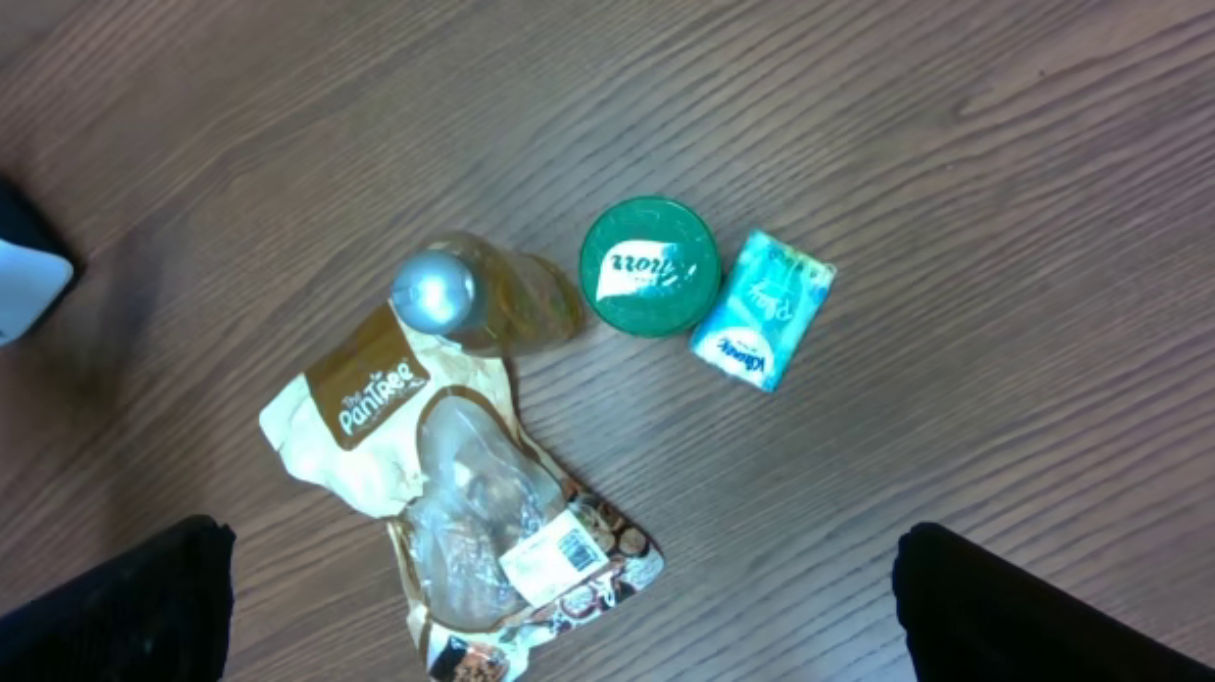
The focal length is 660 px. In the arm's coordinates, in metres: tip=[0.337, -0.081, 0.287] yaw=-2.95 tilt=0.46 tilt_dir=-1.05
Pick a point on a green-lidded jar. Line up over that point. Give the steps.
Green-lidded jar: pixel (652, 266)
Going straight down, the gripper lands at: (662, 374)
Error right in the picture ≈ -0.001 m
Error up in the picture ≈ 0.056 m
Picture right, in the arm's axes = (cos(yaw), sin(yaw)) = (cos(-2.95), sin(-2.95)) = (-0.982, -0.190)
Picture up, in the arm's axes = (-sin(yaw), cos(yaw)) = (0.190, -0.982)
Move = error right × picture right + error up × picture up = -0.001 × (-0.982, -0.190) + 0.056 × (0.190, -0.982) = (0.012, -0.055) m
Goal = tip + move = (0.337, -0.081) + (0.012, -0.055) = (0.349, -0.136) m
Distance to move = √(0.012² + (-0.055)²) = 0.056 m
Lined up already (within 0.02 m)? 0.056 ≥ 0.02, so no
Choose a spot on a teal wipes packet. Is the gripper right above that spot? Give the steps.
Teal wipes packet: pixel (746, 337)
Going straight down, the gripper lands at: (662, 374)
Error right in the picture ≈ 0.045 m
Error up in the picture ≈ 0.023 m
Picture right, in the arm's axes = (cos(yaw), sin(yaw)) = (cos(-2.95), sin(-2.95)) = (-0.982, -0.190)
Picture up, in the arm's axes = (-sin(yaw), cos(yaw)) = (0.190, -0.982)
Move = error right × picture right + error up × picture up = 0.045 × (-0.982, -0.190) + 0.023 × (0.190, -0.982) = (-0.040, -0.031) m
Goal = tip + move = (0.337, -0.081) + (-0.040, -0.031) = (0.297, -0.112) m
Distance to move = √((-0.040)² + (-0.031)²) = 0.051 m
Lined up (within 0.02 m)? 0.051 ≥ 0.02, so no
